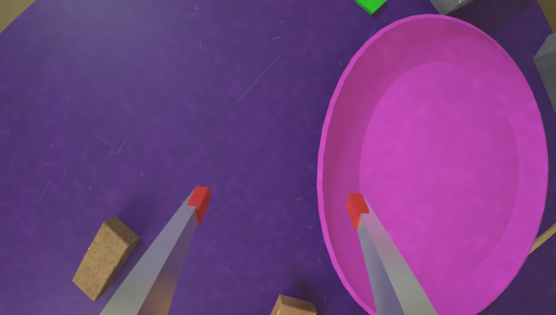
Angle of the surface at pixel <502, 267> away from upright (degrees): 59
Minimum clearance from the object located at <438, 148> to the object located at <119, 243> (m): 0.13
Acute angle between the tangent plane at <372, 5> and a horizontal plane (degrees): 0
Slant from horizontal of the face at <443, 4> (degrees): 90
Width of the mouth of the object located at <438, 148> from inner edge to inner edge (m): 0.26
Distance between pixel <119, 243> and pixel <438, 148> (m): 0.25
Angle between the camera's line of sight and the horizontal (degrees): 85
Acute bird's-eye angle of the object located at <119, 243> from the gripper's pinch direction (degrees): 55
